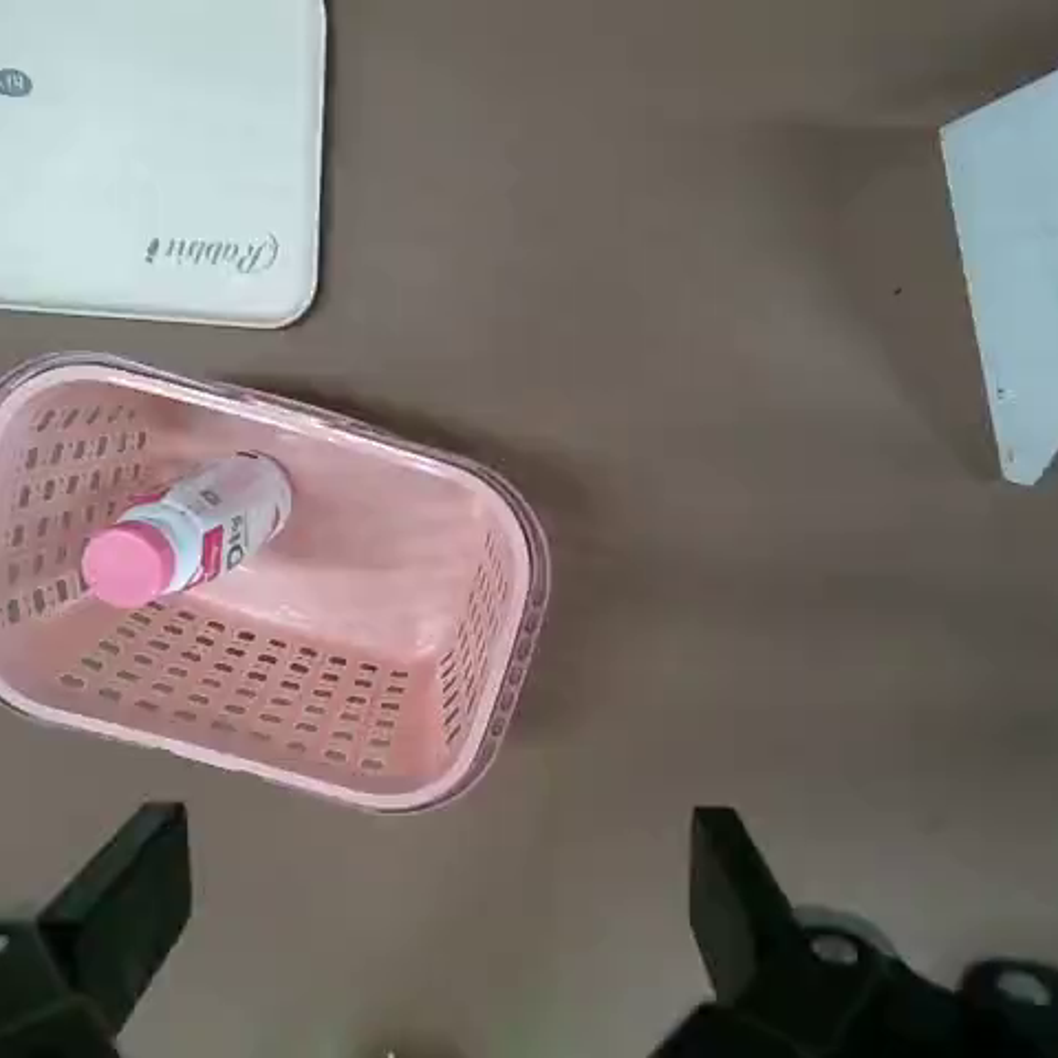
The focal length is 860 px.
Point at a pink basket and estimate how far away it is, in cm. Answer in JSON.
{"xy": [347, 671], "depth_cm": 58.6}
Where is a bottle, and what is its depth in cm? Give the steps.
Pixel: (190, 530)
Endpoints: (167, 488), (209, 578)
Size in the image = sqrt((209 - 167)^2 + (578 - 488)^2) = 99 px
Actual size: about 5.1 cm
Depth = focal length * actual size / size in the image = 860 * 5.1 / 99 = 44.3 cm
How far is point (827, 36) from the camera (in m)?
0.530
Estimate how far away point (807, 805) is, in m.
0.645
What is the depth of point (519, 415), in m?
0.584
